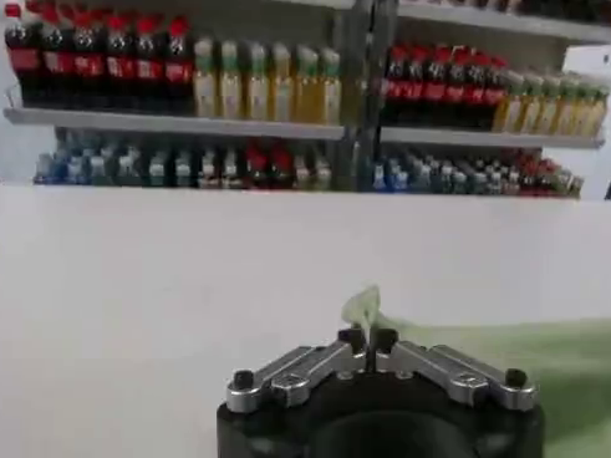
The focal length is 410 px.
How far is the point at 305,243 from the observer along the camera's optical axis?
1.463ft

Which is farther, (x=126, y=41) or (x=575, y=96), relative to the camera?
(x=575, y=96)

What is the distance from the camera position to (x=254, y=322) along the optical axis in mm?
330

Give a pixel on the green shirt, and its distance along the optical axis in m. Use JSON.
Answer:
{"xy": [590, 362], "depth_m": 0.298}

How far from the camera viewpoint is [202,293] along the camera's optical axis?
1.176ft

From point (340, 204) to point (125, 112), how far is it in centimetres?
84.5

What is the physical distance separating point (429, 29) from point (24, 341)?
1527 millimetres

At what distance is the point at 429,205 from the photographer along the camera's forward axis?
56.4 cm

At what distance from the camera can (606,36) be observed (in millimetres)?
1276

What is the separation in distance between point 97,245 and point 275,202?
0.210 meters

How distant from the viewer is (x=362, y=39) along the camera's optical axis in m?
1.114

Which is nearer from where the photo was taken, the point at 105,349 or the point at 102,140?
the point at 105,349

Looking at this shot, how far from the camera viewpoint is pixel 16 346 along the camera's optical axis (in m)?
0.293

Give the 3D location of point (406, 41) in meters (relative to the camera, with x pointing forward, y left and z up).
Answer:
(1.435, -0.359, 0.664)

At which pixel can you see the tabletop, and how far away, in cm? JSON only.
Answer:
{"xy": [193, 275], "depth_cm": 38.2}

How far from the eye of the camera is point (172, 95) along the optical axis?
119.1 cm

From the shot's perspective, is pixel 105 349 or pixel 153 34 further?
pixel 153 34

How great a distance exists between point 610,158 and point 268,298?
262.9 cm

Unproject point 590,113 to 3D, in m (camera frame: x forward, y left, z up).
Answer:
(1.373, -1.014, 0.411)
